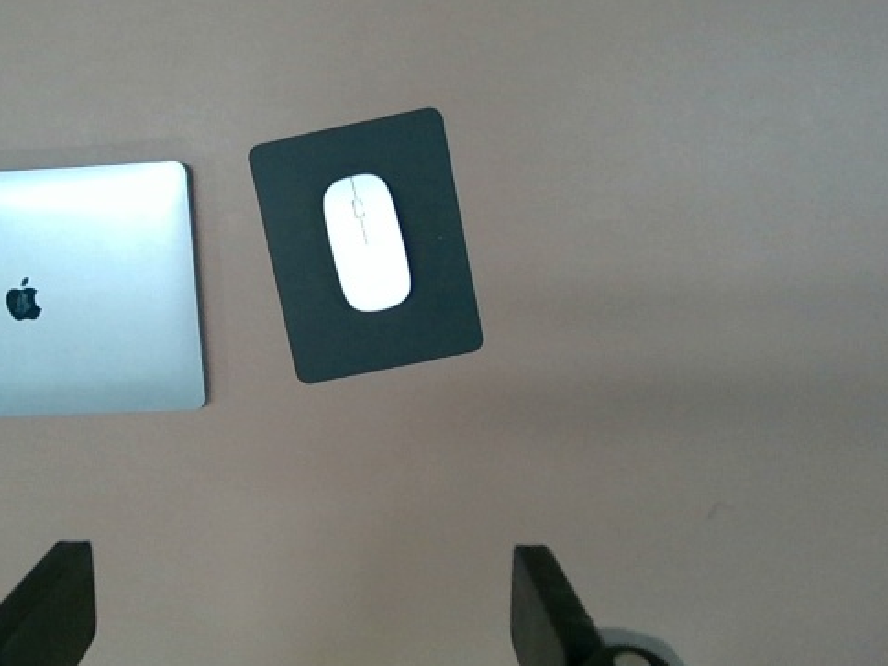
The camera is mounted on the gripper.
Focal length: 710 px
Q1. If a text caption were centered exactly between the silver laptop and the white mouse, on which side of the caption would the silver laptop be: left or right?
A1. Left.

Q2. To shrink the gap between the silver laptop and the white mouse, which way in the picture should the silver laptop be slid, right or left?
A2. Right.

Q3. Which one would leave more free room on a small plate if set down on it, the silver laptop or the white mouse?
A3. The white mouse.

